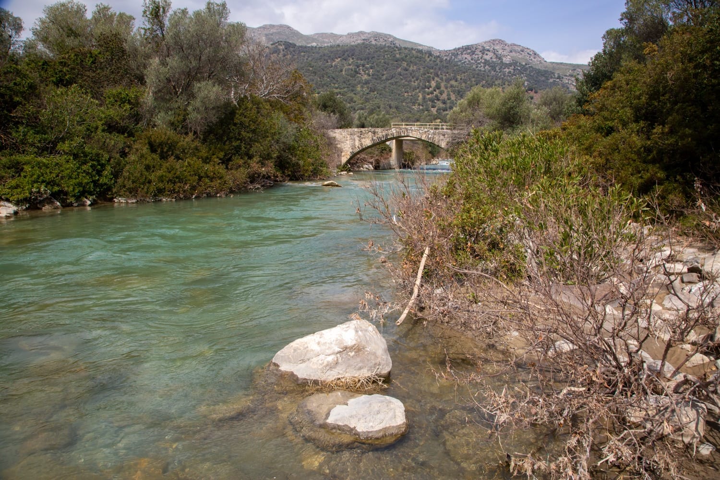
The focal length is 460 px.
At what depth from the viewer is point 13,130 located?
18.2 meters

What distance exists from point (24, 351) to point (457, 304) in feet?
19.4

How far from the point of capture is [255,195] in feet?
79.6

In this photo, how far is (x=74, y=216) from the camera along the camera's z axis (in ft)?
55.2

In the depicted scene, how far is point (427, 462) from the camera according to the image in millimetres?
4008

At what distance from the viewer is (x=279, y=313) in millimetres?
7551

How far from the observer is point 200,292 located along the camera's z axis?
8.64m

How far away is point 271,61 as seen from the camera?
37.5 metres

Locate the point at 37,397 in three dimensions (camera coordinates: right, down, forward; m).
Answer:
(-3.60, 1.76, 5.13)

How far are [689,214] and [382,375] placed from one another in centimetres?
642

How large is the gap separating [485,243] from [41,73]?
23.8 m

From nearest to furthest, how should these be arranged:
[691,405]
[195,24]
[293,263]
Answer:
[691,405] → [293,263] → [195,24]

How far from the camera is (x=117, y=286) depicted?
890 centimetres

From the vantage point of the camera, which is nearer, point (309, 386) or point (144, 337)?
point (309, 386)

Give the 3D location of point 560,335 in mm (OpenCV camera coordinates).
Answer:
(1698, 812, 3887)

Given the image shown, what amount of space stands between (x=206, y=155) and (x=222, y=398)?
2110 cm

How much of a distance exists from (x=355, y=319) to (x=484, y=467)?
2.95m

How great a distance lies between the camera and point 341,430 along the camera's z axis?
4.36 metres

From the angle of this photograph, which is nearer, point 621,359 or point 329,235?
point 621,359

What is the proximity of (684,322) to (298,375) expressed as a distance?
3772 millimetres

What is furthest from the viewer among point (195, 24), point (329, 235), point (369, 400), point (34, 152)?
point (195, 24)

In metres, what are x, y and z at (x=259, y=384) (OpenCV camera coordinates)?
(-1.16, 1.67, 5.30)

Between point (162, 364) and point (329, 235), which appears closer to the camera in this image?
point (162, 364)
